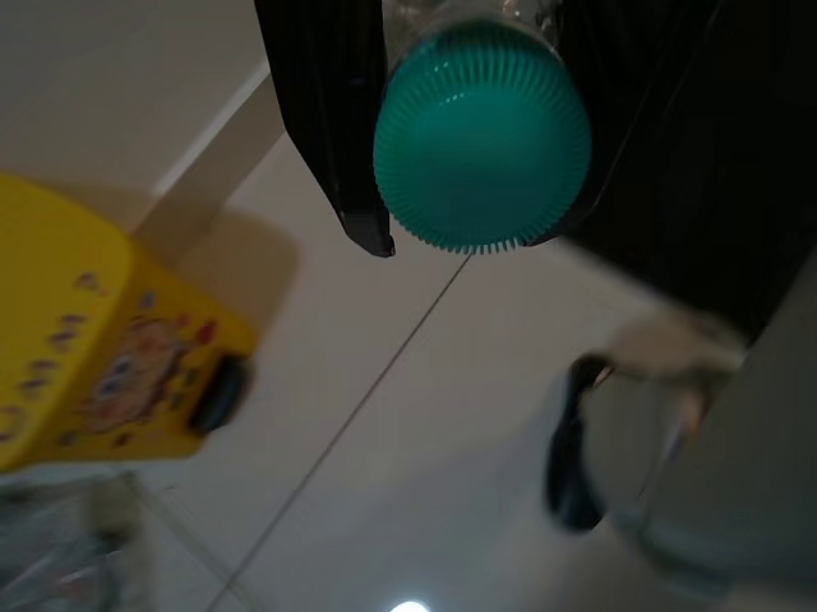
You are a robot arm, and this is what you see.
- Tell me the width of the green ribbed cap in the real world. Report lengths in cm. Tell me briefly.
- The green ribbed cap is approximately 3 cm in width.
